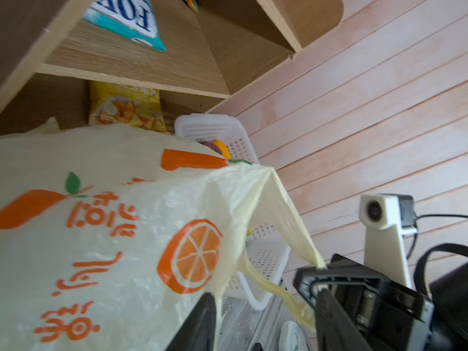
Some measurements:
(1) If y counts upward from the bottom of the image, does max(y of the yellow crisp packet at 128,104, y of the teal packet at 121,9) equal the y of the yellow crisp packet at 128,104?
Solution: no
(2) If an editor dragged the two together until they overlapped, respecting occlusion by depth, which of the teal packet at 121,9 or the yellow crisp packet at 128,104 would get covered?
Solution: the yellow crisp packet
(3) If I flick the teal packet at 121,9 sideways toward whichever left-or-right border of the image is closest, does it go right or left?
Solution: left
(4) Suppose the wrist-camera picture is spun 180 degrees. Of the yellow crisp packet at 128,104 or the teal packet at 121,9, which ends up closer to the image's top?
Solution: the yellow crisp packet
